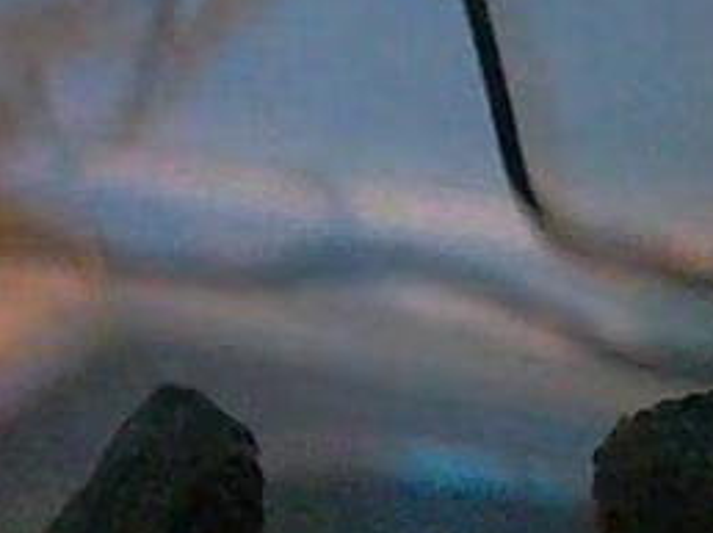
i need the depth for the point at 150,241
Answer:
about 42.0 centimetres
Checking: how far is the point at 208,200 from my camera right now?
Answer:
about 41.7 centimetres
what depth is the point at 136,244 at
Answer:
about 42.1 centimetres
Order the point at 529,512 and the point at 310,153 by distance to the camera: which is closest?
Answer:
the point at 529,512
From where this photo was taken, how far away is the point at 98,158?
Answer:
about 42.8 centimetres
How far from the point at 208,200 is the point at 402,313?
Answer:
about 8.6 centimetres
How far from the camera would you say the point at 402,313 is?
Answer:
about 38.9 centimetres
